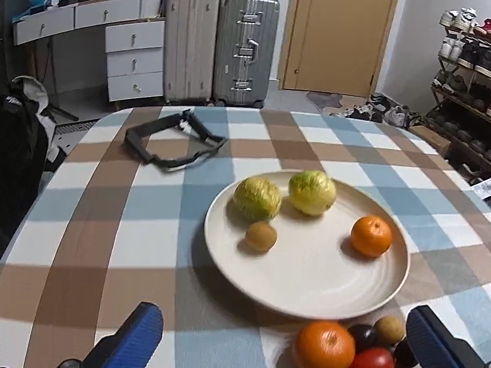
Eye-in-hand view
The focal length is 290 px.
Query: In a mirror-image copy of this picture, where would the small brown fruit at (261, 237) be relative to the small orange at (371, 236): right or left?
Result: Right
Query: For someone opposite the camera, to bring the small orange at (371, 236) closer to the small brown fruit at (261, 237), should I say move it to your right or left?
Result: Right
